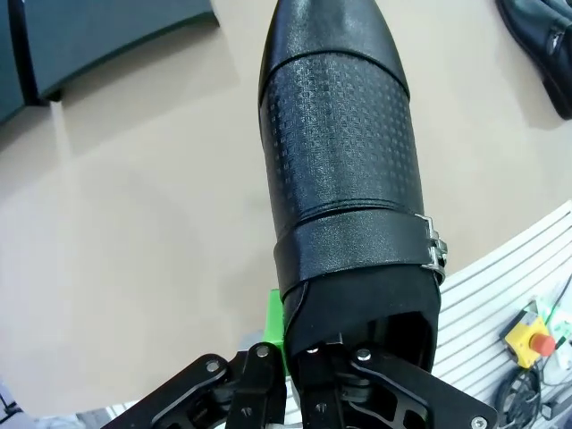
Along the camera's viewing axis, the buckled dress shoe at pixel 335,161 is 11 centimetres out.
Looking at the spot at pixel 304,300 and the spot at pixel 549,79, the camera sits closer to the spot at pixel 304,300.
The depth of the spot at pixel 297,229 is 11 centimetres.
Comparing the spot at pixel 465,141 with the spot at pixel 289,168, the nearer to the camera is the spot at pixel 289,168.
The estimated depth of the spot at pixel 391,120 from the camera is 12 centimetres.
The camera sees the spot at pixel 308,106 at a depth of 12 centimetres.
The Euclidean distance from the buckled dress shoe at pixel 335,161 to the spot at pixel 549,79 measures 47 centimetres.
